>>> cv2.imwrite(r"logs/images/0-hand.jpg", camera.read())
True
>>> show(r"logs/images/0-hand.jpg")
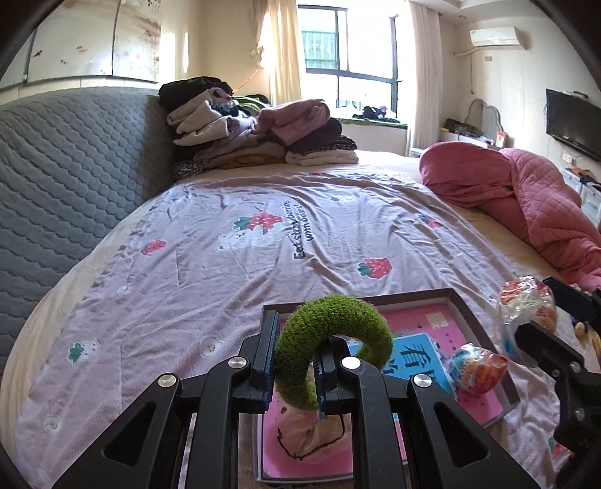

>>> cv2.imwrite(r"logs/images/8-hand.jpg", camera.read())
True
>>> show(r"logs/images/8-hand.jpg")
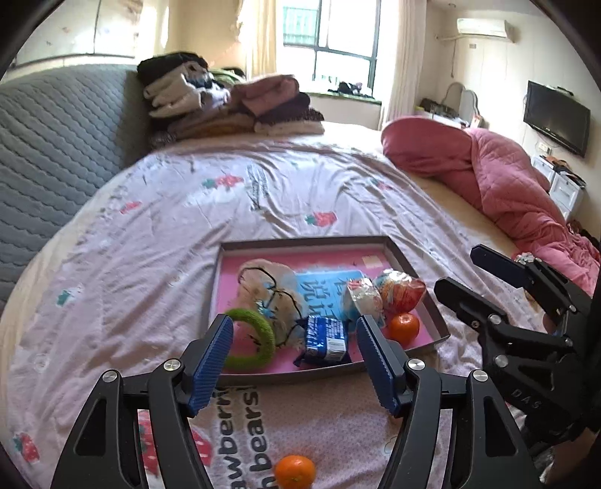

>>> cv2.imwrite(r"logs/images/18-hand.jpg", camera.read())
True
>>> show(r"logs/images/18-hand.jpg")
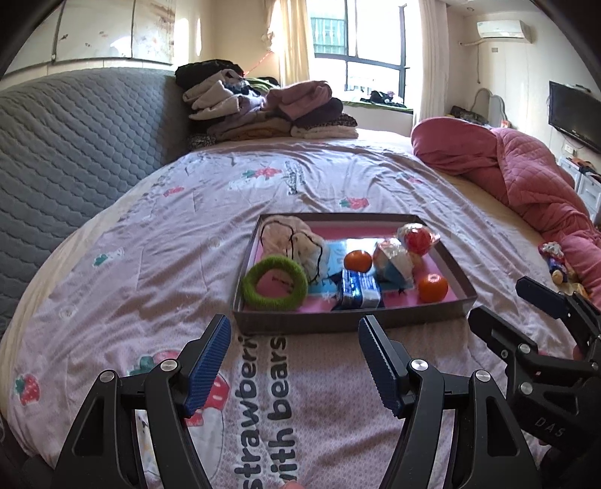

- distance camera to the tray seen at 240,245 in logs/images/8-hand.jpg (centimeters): 37.8
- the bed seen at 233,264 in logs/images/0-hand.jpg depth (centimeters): 42.4
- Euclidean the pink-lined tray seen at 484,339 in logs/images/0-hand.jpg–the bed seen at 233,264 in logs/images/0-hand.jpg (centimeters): 43.9
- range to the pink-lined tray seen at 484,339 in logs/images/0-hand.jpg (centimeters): 22.7
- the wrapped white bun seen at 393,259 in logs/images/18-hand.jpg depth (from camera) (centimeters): 27.1
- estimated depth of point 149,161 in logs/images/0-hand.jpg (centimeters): 84.8
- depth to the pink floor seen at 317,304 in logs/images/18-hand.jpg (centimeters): 27.4
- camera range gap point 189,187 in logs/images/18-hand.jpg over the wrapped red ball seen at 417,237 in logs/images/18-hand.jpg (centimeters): 28.1
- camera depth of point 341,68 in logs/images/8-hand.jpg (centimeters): 251.9
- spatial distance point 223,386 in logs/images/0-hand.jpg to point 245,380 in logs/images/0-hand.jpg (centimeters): 1.1
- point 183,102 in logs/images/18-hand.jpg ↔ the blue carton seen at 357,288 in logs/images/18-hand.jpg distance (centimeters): 145.5
